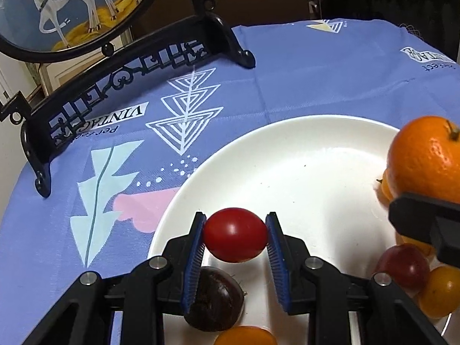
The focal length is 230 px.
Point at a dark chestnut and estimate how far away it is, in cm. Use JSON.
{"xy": [214, 302], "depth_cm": 11.1}
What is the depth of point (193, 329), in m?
0.12
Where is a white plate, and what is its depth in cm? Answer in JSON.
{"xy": [298, 155], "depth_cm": 19.6}
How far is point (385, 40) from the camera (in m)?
0.34
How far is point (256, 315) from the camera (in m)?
0.13
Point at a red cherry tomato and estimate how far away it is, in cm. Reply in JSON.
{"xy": [234, 235], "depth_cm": 10.1}
